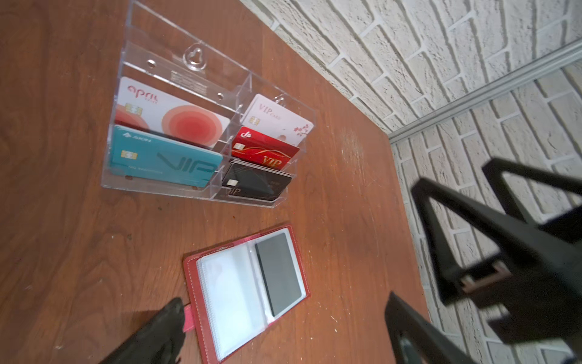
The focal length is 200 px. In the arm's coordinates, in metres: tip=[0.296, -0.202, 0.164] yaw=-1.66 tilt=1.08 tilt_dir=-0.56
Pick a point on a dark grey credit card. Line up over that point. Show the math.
Dark grey credit card: pixel (279, 274)
Going straight down, the gripper lands at: (180, 299)
Offset right in the image ≈ 0.115 m
Offset up in the image ≈ 0.026 m
Image right, in the arm's axes = (cos(yaw), sin(yaw)) = (cos(-1.66), sin(-1.66)) = (-0.089, -0.996)
Image up, in the arm's axes = (-sin(yaw), cos(yaw)) = (0.996, -0.089)
Move = offset right × image right + offset up × image up = 0.115 × (-0.089, -0.996) + 0.026 × (0.996, -0.089) = (0.016, -0.117) m
New position = tip + move = (0.296, -0.202) + (0.016, -0.117) = (0.312, -0.319) m
Length of the move = √(0.016² + (-0.117)²) = 0.118 m
Lined up already (within 0.02 m)? 0.118 ≥ 0.02, so no
